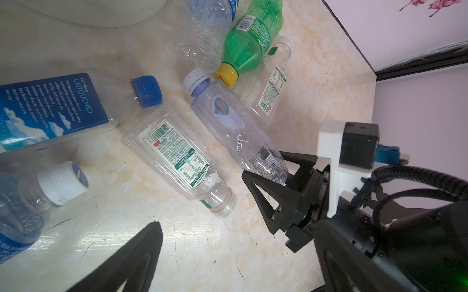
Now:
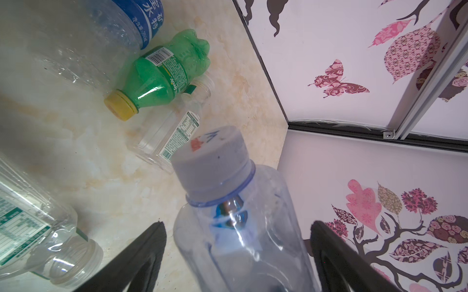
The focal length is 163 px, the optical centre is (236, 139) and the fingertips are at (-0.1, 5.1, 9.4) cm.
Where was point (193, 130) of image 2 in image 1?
[281, 85]
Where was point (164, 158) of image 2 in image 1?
[262, 108]
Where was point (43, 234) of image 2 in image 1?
[206, 169]
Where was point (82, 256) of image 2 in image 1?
[224, 198]
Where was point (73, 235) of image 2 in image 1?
[218, 181]
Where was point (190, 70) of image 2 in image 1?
[271, 28]
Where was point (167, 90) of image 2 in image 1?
[257, 50]
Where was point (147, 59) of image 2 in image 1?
[237, 29]
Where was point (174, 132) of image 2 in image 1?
[267, 85]
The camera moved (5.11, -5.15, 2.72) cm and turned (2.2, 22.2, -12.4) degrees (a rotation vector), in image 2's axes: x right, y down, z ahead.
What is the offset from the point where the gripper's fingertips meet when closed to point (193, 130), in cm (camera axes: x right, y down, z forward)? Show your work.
In image 1: (281, 85)
Lens distortion: small
Corrected for the turn = (281, 85) rotated by (-2.2, -22.2, 12.4) degrees = (226, 98)
Shift in x = 226 - 193 = 33 px
Pixels from centre = 226 - 236 = -10 px
Depth = (focal length * move right - pixels from centre * move ahead) / shift = (163 * 5.11 - (-10) * 2.72) / 33 = (832.93 - (-27.2)) / 33 = 860.13 / 33 = 26.1 cm
Right of the camera = (x - centre x) * depth / focal length = (193 - 236) * 26.1 / 163 = -6.9 cm
Down from the camera = (y - centre y) * depth / focal length = (130 - 139) * 26.1 / 163 = -1.4 cm
From the fingertips = (right, down, depth) - fingertips = (-6.9, -1.4, 26.1) - (-0.1, 5.1, 9.4) = (-6.8, -6.5, 16.7) cm
Is that point where the fingertips would close? no
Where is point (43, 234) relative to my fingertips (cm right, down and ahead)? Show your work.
In image 1: (206, 169)
Lens distortion: small
Corrected for the turn = (206, 169) rotated by (-2.2, -22.2, 12.4) degrees = (123, 165)
Shift in x = 123 - 43 = 80 px
Pixels from centre = 123 - 236 = -113 px
Depth = (focal length * move right - pixels from centre * move ahead) / shift = (163 * 5.11 - (-113) * 2.72) / 80 = (832.93 - (-307.36)) / 80 = 1140.29 / 80 = 14.3 cm
Right of the camera: about -16.9 cm
Down from the camera: about 7.9 cm
From the fingertips = (right, down, depth) - fingertips = (-16.9, 7.9, 14.3) - (-0.1, 5.1, 9.4) = (-16.8, 2.8, 4.9) cm
Is that point where the fingertips would close? no
